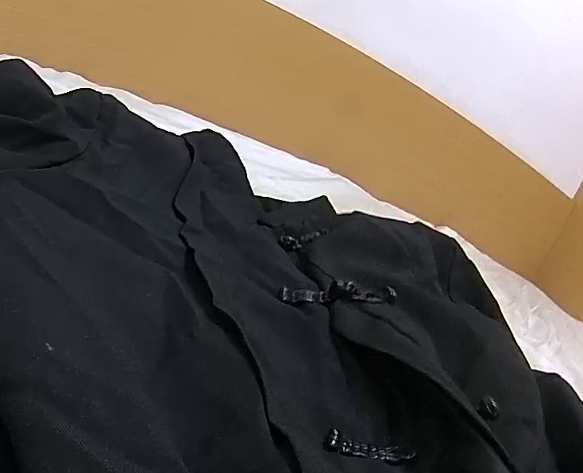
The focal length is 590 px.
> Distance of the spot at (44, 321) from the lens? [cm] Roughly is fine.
Approx. 18 cm
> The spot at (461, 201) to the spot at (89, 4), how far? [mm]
Approx. 732 mm
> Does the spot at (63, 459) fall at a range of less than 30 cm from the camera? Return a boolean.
True
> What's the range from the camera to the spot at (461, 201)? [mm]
Approx. 1107 mm
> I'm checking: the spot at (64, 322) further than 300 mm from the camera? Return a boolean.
False
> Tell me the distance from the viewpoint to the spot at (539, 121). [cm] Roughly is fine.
Approx. 114 cm
